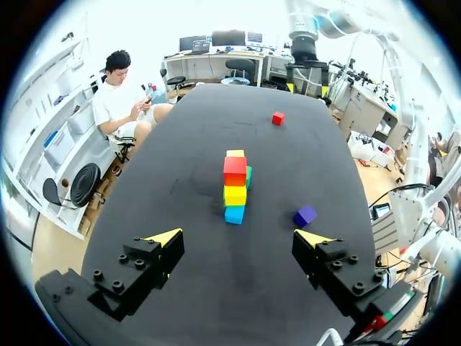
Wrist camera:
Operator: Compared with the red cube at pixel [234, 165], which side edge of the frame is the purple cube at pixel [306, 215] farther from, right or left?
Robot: Left.
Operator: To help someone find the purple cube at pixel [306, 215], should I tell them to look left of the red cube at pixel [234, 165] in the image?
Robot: No.
